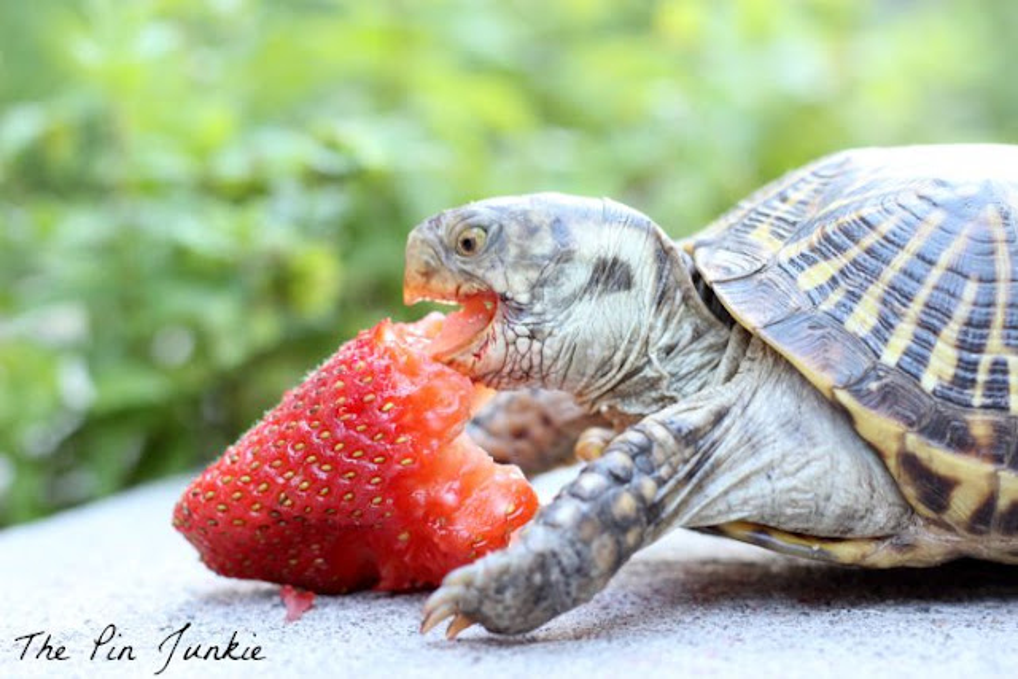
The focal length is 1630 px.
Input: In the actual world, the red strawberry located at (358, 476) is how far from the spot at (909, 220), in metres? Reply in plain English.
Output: The distance separating the red strawberry located at (358, 476) and the spot at (909, 220) is roughly 0.063 m.
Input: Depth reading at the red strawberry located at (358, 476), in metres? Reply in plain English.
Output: The red strawberry located at (358, 476) sits 0.165 m from the camera.
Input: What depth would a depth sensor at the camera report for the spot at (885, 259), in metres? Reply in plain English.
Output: The distance from the camera to the spot at (885, 259) is 0.169 m.
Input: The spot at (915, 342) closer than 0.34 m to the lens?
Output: yep
